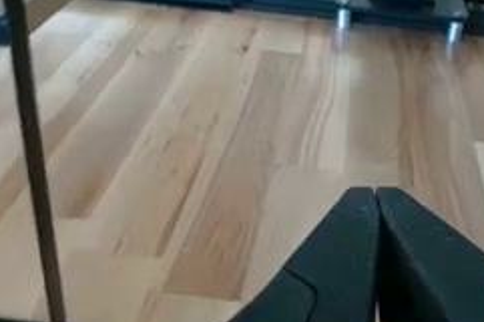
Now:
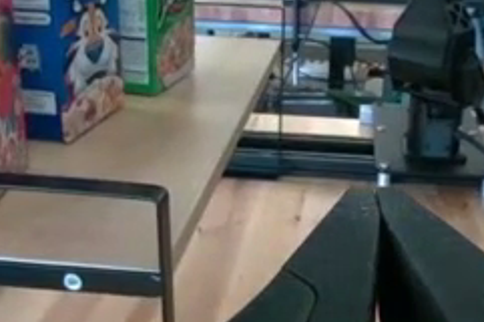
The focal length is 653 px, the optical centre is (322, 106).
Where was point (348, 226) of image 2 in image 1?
on the gripper
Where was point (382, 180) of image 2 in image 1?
[342, 17]
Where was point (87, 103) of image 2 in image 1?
out of view
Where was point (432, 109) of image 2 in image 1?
out of view
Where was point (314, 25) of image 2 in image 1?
out of view
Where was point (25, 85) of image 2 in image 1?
out of view
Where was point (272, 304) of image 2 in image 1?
on the gripper
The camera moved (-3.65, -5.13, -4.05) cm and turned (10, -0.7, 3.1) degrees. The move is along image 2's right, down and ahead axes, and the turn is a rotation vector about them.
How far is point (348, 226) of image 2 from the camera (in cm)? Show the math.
Match in image 1: it moves with the camera, so can't triangulate
Depth ≈ 8.8 cm
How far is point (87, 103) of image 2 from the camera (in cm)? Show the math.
Match in image 1: out of view, so can't triangulate
Depth ≈ 38.1 cm
